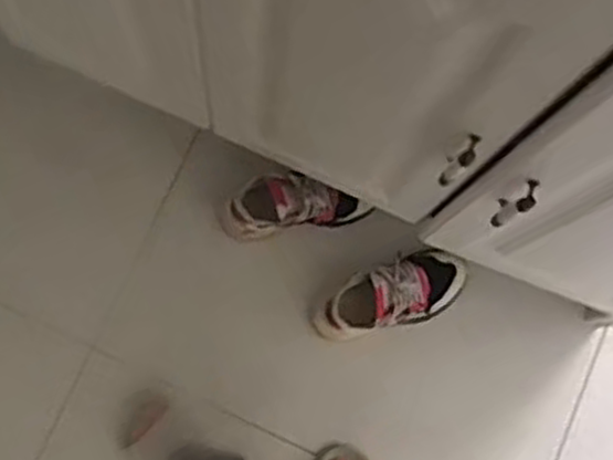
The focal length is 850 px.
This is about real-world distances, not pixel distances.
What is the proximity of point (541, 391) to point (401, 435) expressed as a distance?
0.866 ft

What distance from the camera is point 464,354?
1.52m

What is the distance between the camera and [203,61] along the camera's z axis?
3.323 feet

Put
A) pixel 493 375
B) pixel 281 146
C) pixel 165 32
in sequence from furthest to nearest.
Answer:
pixel 493 375
pixel 281 146
pixel 165 32

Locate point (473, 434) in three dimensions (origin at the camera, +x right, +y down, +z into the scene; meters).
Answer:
(0.293, 0.361, 1.536)

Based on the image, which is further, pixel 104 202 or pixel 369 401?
pixel 104 202

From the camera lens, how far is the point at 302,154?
1175mm

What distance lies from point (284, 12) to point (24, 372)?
1142 mm

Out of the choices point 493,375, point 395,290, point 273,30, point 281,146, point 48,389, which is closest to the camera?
point 273,30

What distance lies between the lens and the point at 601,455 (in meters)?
1.46

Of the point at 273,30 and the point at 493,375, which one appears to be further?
the point at 493,375

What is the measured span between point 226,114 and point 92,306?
28.62 inches

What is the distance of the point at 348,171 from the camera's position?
3.819 ft

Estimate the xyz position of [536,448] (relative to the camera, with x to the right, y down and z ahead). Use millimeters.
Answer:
(391, 374, 1497)

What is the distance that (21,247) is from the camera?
1.69m

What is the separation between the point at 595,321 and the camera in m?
1.43

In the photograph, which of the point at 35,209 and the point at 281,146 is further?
the point at 35,209

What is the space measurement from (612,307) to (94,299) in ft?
3.31

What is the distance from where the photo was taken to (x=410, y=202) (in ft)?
4.01

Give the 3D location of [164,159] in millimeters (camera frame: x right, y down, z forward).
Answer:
(-305, -150, 1785)

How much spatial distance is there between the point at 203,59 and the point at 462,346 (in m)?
0.76

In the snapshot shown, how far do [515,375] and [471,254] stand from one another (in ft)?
1.11

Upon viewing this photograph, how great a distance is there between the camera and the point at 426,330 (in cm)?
154.4
